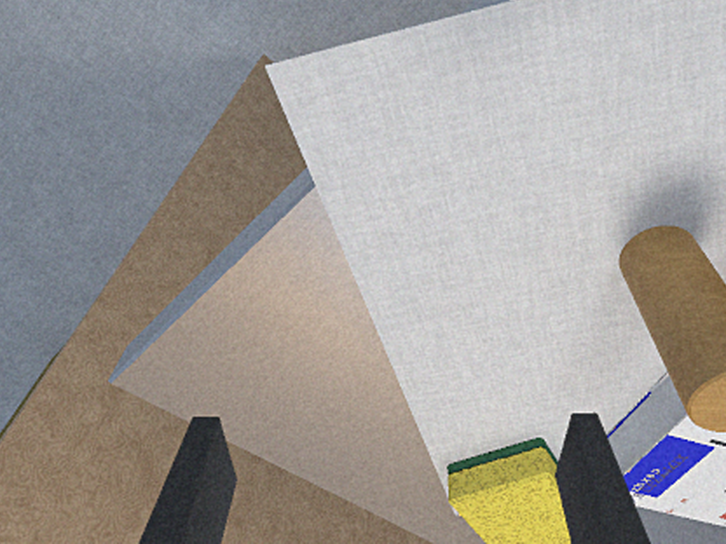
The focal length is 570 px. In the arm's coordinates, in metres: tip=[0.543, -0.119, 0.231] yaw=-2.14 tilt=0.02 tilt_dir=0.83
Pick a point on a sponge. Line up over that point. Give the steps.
Sponge: at (510, 494)
Spot straight below the gripper: (406, 154)
Gap right in the image ≈ 0.063 m
Gap up in the image ≈ -0.208 m
Image right, in the arm's axes = (cos(yaw), sin(yaw)) = (cos(-2.14), sin(-2.14)) = (-0.539, -0.842)
Image up, in the arm's axes = (-sin(yaw), cos(yaw)) = (0.842, -0.539)
Move = gap right × image right + gap up × image up = 0.063 × (-0.539, -0.842) + (-0.208) × (0.842, -0.539) = (-0.209, 0.059) m
Target = tip + move = (0.543, -0.119) + (-0.209, 0.059) = (0.334, -0.060) m
Length of the move = √((-0.209)² + 0.059²) = 0.217 m
Lined up already (within 0.02 m)? 0.217 ≥ 0.02, so no
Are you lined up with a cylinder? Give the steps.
Cylinder: at (702, 333)
Spot straight below the gripper: (406, 154)
Gap right in the image ≈ 0.106 m
Gap up in the image ≈ -0.036 m
Image right, in the arm's axes = (cos(yaw), sin(yaw)) = (cos(-2.14), sin(-2.14)) = (-0.539, -0.842)
Image up, in the arm's axes = (-sin(yaw), cos(yaw)) = (0.842, -0.539)
Move = gap right × image right + gap up × image up = 0.106 × (-0.539, -0.842) + (-0.036) × (0.842, -0.539) = (-0.087, -0.070) m
Target = tip + move = (0.543, -0.119) + (-0.087, -0.070) = (0.456, -0.189) m
Length of the move = √((-0.087)² + (-0.070)²) = 0.112 m
Lined up (within 0.02 m)? 0.112 ≥ 0.02, so no
